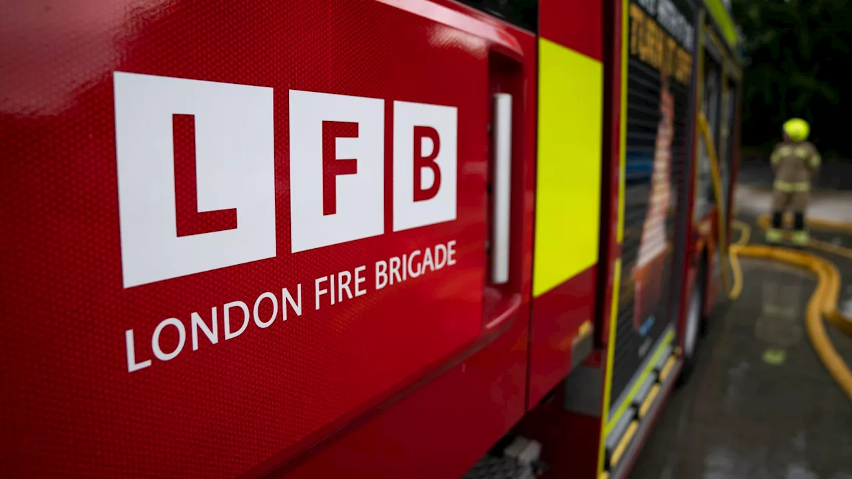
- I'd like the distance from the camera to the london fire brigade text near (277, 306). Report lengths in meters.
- 1.17 meters
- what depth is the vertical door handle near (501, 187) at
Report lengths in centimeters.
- 171 centimeters
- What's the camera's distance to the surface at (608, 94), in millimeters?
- 2317 millimeters
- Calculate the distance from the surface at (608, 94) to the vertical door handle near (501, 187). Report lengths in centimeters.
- 75 centimeters
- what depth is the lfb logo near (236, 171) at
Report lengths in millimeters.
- 1107 millimeters
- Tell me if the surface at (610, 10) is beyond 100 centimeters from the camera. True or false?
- true
